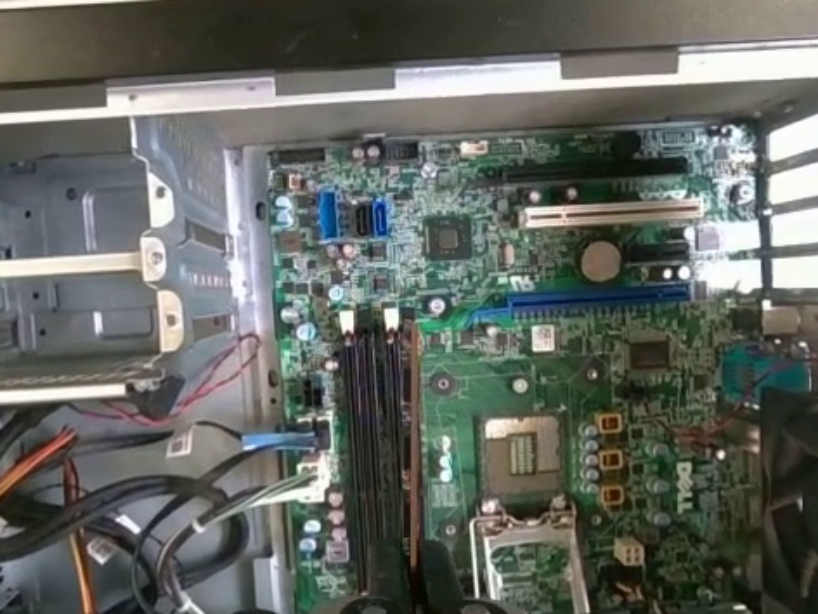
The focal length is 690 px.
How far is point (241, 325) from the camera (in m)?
0.34
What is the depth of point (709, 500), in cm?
34.9
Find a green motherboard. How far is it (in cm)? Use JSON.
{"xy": [541, 261], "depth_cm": 33.7}
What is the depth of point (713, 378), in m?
0.35
